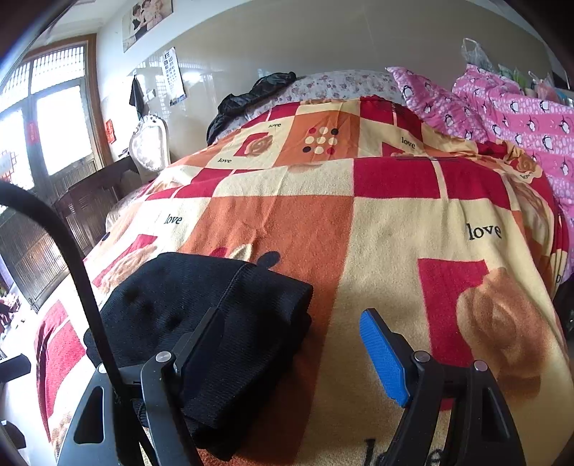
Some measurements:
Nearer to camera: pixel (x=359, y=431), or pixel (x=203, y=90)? pixel (x=359, y=431)
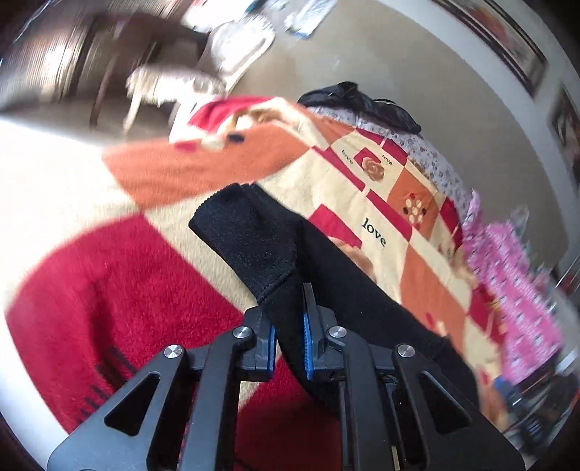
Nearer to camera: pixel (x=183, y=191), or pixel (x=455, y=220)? pixel (x=183, y=191)
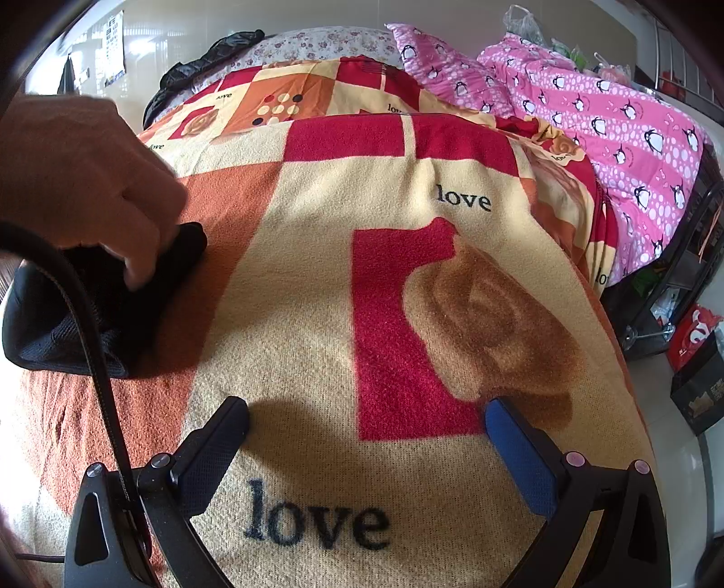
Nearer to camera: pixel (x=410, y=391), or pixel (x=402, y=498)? pixel (x=402, y=498)
